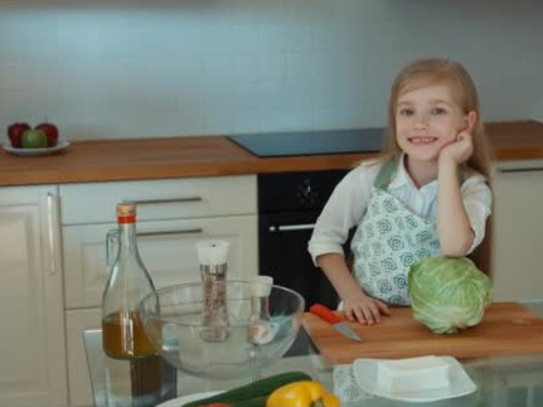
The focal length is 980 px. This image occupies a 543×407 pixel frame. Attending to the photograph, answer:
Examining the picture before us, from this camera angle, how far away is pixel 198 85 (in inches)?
133

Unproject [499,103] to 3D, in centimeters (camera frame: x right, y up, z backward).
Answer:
(84, 37, -367)

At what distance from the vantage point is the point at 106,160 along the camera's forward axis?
291 cm

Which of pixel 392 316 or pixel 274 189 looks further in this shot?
pixel 274 189

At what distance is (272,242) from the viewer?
2.93 metres

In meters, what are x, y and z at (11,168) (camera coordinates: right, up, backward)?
(-0.74, 0.10, -2.79)

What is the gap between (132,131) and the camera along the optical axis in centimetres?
336

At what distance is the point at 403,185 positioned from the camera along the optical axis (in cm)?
198

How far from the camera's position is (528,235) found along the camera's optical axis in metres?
3.17

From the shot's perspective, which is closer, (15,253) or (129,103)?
(15,253)

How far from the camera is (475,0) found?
3.57 meters

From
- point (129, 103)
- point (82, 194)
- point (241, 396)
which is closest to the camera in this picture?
point (241, 396)

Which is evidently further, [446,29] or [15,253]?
[446,29]

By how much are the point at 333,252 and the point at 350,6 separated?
1.72 m

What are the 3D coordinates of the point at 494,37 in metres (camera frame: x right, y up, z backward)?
(0.81, 0.61, -3.61)

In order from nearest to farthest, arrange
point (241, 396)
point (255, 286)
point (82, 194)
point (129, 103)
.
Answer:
point (241, 396) < point (255, 286) < point (82, 194) < point (129, 103)

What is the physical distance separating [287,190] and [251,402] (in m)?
1.77

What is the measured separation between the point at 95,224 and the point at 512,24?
175 cm

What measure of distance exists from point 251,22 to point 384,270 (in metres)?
1.66

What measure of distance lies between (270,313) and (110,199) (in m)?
1.48

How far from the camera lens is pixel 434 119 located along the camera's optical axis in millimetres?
1790

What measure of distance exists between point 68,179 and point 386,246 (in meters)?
1.15

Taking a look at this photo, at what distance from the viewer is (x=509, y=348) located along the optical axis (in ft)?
4.70
